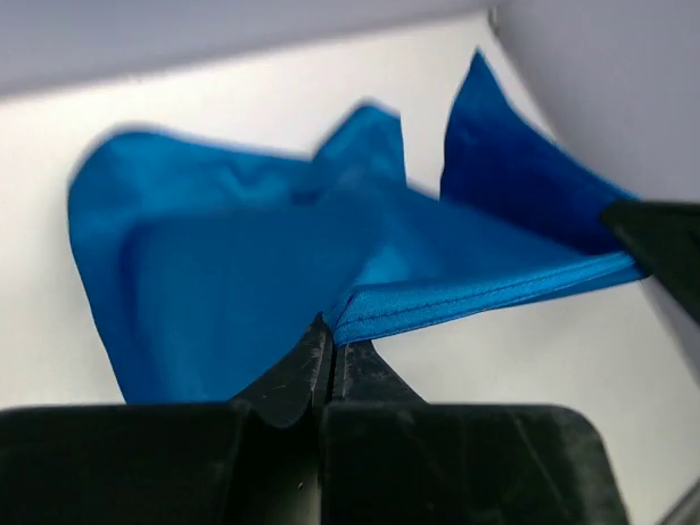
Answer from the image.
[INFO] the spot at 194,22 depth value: 442 millimeters
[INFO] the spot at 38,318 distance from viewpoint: 373 millimeters
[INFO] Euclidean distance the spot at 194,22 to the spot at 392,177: 254 millimeters
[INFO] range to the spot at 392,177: 512 millimeters
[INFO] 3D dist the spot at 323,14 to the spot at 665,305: 591 millimeters
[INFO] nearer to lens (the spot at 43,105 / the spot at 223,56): the spot at 43,105
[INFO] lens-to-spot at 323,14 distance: 522 millimeters
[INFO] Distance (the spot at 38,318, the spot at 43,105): 203 millimeters
